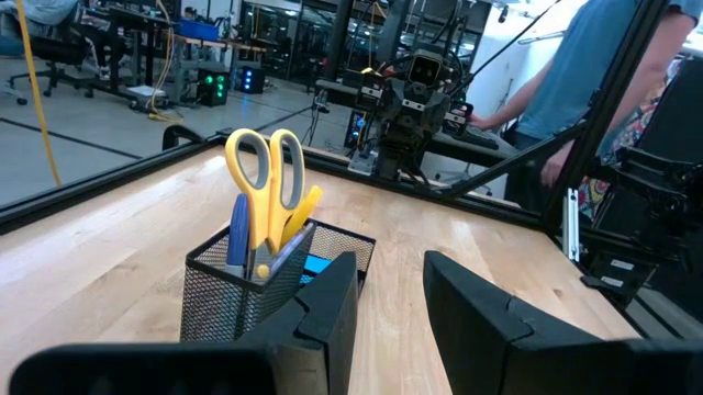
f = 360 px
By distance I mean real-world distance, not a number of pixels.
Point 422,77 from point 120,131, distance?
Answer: 3.32 m
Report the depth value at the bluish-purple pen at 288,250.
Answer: 0.28 m
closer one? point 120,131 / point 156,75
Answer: point 120,131
